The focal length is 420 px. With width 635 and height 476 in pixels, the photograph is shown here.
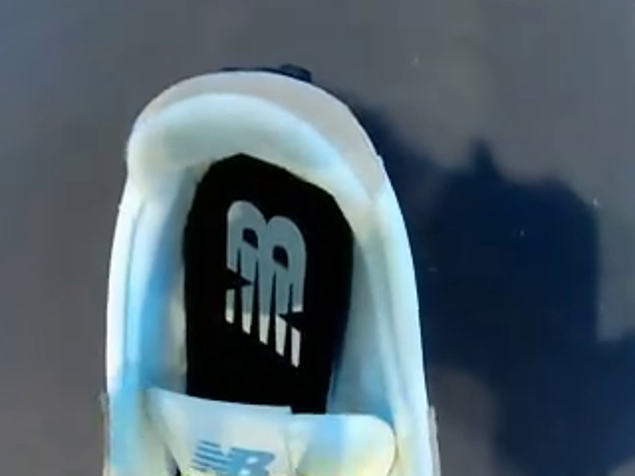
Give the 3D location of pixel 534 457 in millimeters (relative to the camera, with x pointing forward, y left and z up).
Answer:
(193, -131, -115)

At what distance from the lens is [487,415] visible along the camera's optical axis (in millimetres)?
193

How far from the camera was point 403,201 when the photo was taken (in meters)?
0.191

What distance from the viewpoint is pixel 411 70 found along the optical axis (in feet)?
0.627

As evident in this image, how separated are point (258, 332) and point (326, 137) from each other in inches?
3.50

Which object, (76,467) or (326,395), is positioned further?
(76,467)

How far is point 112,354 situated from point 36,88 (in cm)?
17.5

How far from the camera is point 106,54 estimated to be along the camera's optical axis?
0.188m

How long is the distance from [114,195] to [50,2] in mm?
138

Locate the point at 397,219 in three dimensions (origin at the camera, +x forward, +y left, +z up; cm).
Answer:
(10.2, -2.0, 0.5)

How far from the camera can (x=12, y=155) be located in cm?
18.7

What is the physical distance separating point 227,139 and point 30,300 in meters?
0.180

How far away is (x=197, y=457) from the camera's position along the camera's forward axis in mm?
96

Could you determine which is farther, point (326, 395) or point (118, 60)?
point (118, 60)

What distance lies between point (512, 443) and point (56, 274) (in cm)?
26.3

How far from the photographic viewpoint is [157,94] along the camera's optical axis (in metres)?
0.189

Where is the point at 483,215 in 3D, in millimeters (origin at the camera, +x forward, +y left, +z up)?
(192, -80, 14)

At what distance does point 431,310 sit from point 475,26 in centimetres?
15.0

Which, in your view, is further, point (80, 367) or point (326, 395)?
point (80, 367)

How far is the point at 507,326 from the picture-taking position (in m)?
0.193

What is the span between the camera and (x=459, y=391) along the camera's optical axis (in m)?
0.192
